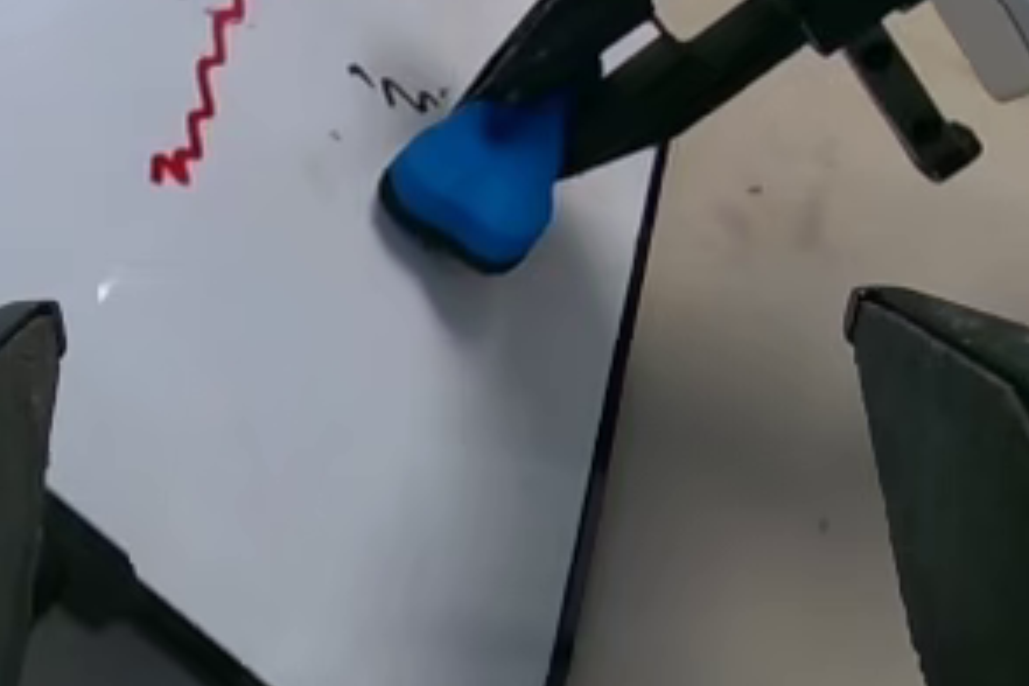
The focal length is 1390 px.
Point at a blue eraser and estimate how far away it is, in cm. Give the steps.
Position in the image: (467, 187)
Edges: (424, 133), (552, 197)
Apparent size = √((552 - 424)² + (197 - 133)²) = 143 px
Actual size ≈ 1.7 cm
Distance = focal length · actual size / apparent size = 1390 · 1.7 / 143 = 16.5 cm
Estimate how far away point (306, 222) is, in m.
0.15
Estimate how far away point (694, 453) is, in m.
0.18
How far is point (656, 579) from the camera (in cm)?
16.5
